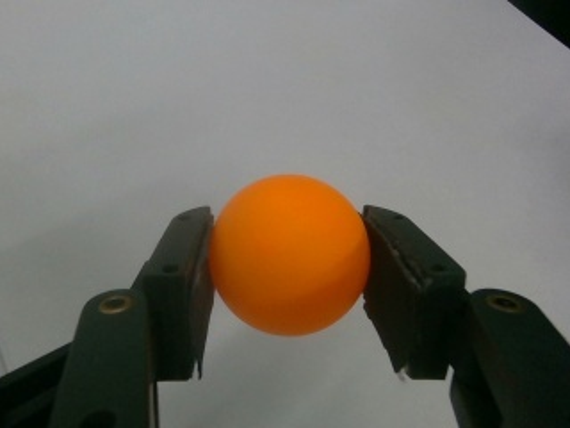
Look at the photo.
From the camera, how far is the point at (x=424, y=195)? I need it in meters.
0.266
distance camera the point at (x=289, y=391)
I need it in meters.
0.173
Is the point at (x=38, y=332) nearer to the point the photo was taken from than the point at (x=127, y=334)? Write 1 for yes and 0 for no.
0
How far off is the point at (x=289, y=391) from the point at (x=424, y=195)? I need it in meters.
0.159
is the point at (x=15, y=107) closer than 0.37 m to the camera
Write 1 for yes and 0 for no.
1
